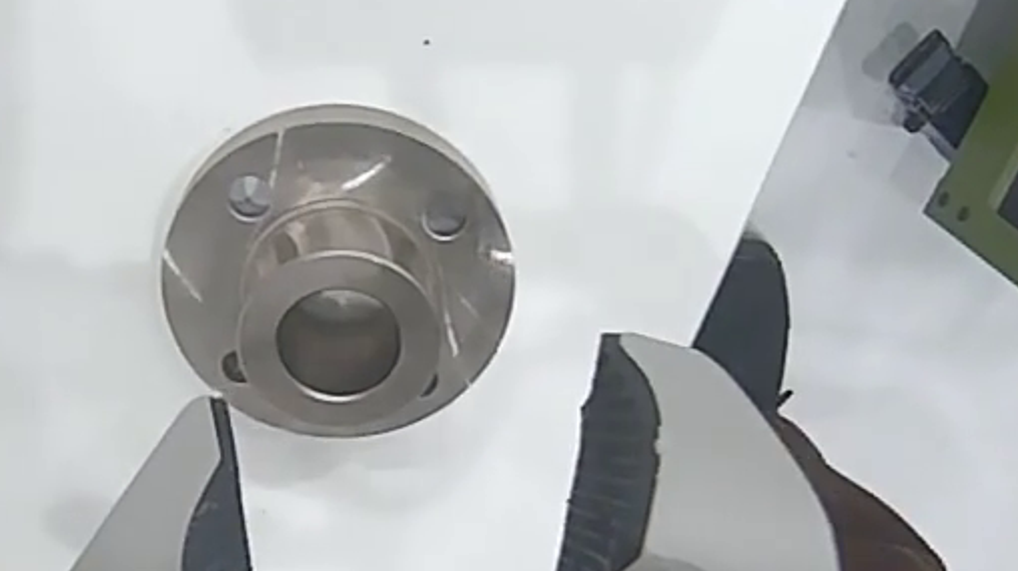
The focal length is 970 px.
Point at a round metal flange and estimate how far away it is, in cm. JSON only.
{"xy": [335, 257], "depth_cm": 13.4}
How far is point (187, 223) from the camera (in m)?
0.15
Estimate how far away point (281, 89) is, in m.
0.14
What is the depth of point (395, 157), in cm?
14.3
